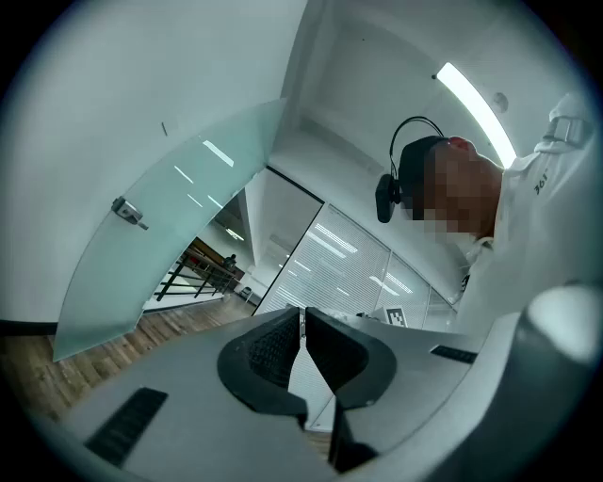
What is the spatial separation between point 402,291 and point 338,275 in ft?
3.555

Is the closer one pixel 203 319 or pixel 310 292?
pixel 310 292

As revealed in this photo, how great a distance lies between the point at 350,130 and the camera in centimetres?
164.9

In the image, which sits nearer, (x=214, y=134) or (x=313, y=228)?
(x=214, y=134)

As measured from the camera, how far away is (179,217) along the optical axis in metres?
0.804

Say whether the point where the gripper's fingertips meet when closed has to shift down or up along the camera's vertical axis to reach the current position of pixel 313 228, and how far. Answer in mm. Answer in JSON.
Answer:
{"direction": "up", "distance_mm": 187}

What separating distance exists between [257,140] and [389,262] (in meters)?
2.082

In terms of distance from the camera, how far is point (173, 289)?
5.691ft

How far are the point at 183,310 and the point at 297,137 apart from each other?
3458 mm

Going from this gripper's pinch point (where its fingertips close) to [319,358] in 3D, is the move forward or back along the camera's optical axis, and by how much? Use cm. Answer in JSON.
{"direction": "back", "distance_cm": 2.3}

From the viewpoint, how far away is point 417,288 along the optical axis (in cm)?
178.9

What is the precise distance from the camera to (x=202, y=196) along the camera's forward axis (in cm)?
90.9

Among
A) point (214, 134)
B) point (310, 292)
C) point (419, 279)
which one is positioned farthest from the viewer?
point (419, 279)

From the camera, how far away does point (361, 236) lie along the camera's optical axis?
173.1 cm

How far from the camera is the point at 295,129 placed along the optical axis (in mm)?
1928

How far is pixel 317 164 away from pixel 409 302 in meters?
2.373

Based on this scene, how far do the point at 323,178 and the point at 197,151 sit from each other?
149.1 centimetres

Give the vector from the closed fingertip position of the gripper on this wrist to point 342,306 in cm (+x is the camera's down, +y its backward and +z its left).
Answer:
(64.6, -128.5, -42.7)

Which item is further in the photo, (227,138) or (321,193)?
(321,193)

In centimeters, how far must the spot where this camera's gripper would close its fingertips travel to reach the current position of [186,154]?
88.4

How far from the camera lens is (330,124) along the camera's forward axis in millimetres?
1705

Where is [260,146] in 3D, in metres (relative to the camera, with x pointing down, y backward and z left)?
(-0.888, -1.170, 0.383)

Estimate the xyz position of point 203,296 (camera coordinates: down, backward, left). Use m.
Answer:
(1.424, -3.089, 2.483)

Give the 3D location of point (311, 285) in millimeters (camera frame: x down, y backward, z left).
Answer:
(449, -1368, -99)

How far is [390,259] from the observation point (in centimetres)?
176.9

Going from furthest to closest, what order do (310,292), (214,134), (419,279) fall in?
(419,279) → (310,292) → (214,134)

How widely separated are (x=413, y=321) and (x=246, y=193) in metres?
3.139
